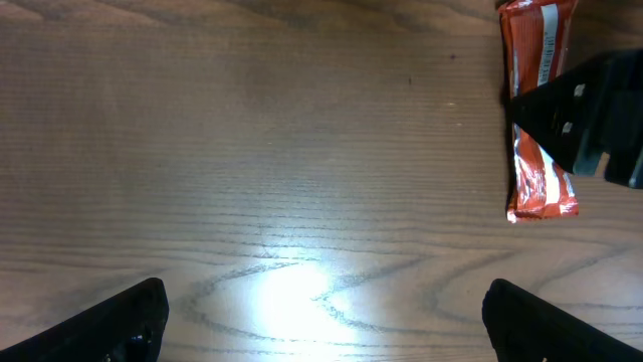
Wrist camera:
How far are the gripper fingertips from the orange pack located at x=534, y=19? Report lengths in cm. Number only.
27.3
